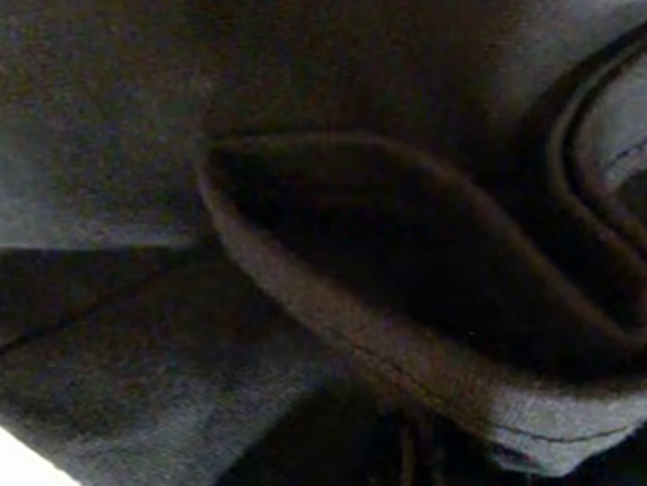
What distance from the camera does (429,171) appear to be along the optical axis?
93mm

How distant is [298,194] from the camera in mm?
103

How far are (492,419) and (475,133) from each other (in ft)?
0.139

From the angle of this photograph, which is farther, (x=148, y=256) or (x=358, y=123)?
(x=148, y=256)

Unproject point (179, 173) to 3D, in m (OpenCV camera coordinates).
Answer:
(-0.023, -0.011, 0.107)

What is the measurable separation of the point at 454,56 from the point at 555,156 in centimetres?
2.1

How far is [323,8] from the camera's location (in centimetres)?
9.1

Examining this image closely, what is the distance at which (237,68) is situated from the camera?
0.097 meters

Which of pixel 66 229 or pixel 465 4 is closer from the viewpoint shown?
pixel 465 4

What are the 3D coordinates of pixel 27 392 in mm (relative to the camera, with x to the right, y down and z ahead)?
(-53, 27, 123)

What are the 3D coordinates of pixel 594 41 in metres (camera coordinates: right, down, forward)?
(0.038, -0.029, 0.082)

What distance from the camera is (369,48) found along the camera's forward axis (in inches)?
3.62

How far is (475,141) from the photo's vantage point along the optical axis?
0.094m

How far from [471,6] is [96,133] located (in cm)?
6.2

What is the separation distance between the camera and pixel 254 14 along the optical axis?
9.4 cm

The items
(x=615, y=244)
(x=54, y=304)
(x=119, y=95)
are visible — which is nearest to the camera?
(x=615, y=244)

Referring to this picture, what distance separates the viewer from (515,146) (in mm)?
92

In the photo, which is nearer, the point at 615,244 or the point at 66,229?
the point at 615,244

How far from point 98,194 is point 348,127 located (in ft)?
0.146

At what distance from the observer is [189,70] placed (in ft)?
0.323

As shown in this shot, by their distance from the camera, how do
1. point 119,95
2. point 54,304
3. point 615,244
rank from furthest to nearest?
point 54,304 → point 119,95 → point 615,244

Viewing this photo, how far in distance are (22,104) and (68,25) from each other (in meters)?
0.015

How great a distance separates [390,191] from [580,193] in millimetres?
29
